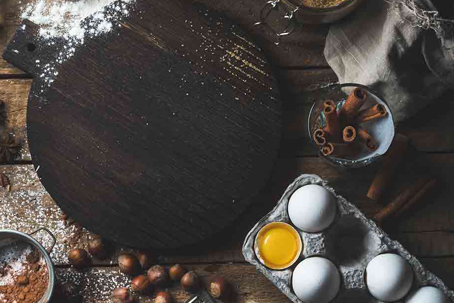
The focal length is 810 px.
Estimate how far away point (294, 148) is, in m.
0.794
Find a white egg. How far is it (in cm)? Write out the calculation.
Location: (312, 208)
Edge pixels: (288, 212), (335, 204)
Size in the image = √((335 − 288)² + (212 − 204)²) = 48 px
Actual size ≈ 4.3 cm
Distance = focal length × actual size / size in the image = 810 × 4.3 / 48 = 72.6 cm
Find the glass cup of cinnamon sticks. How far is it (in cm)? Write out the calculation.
Location: (350, 125)
Edge pixels: (313, 103), (388, 147)
Size in the image = √((388 − 313)² + (147 − 103)²) = 87 px
Actual size ≈ 8.0 cm
Distance = focal length × actual size / size in the image = 810 × 8.0 / 87 = 74.5 cm
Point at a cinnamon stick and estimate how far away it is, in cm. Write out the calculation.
Location: (388, 166)
Edge pixels: (371, 199), (404, 135)
Size in the image = √((404 − 371)² + (199 − 135)²) = 72 px
Actual size ≈ 6.9 cm
Distance = focal length × actual size / size in the image = 810 × 6.9 / 72 = 77.6 cm
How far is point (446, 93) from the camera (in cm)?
78.7
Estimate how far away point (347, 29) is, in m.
0.777
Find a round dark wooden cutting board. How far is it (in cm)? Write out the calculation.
Location: (151, 122)
Edge pixels: (4, 55), (277, 151)
Size in the image = √((277 − 4)² + (151 − 55)²) = 289 px
Actual size ≈ 28.3 cm
Distance = focal length × actual size / size in the image = 810 × 28.3 / 289 = 79.3 cm
